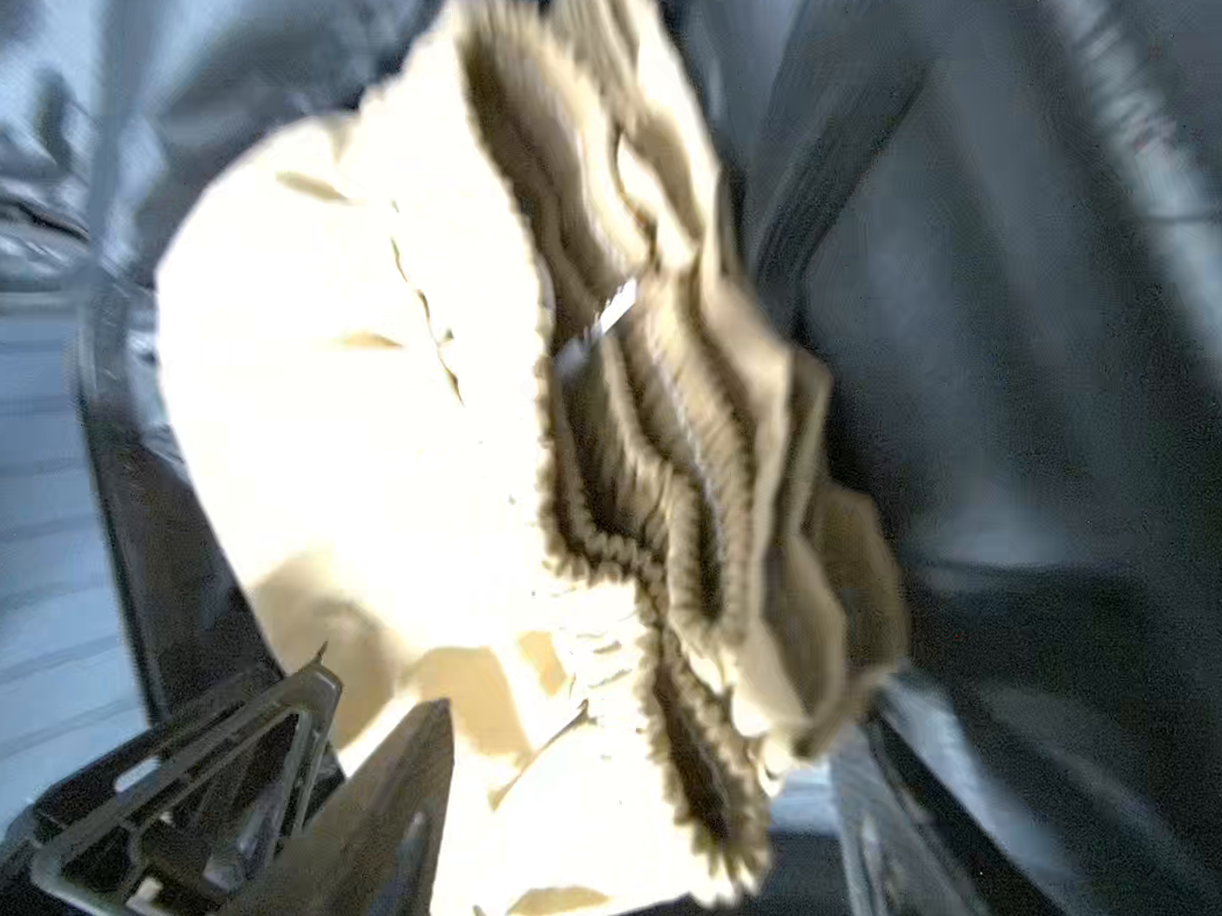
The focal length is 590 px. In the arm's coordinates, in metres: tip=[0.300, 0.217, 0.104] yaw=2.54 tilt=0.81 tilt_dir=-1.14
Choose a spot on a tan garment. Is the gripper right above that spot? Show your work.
Tan garment: at (456, 224)
Spot straight below the gripper: (688, 699)
Offset right in the picture ~ -0.055 m
Offset up in the picture ~ 0.084 m
Picture right, in the arm's axes = (cos(yaw), sin(yaw)) = (cos(2.54), sin(2.54)) = (-0.824, 0.566)
Picture up, in the arm's axes = (-sin(yaw), cos(yaw)) = (-0.566, -0.824)
Move = offset right * picture right + offset up * picture up = -0.055 * (-0.824, 0.566) + 0.084 * (-0.566, -0.824) = (-0.002, -0.100) m
New position = tip + move = (0.300, 0.217) + (-0.002, -0.100) = (0.298, 0.117) m
Length of the move = sqrt((-0.002)**2 + (-0.100)**2) = 0.100 m
Lined up (within 0.02 m)? 0.100 >= 0.02, so no
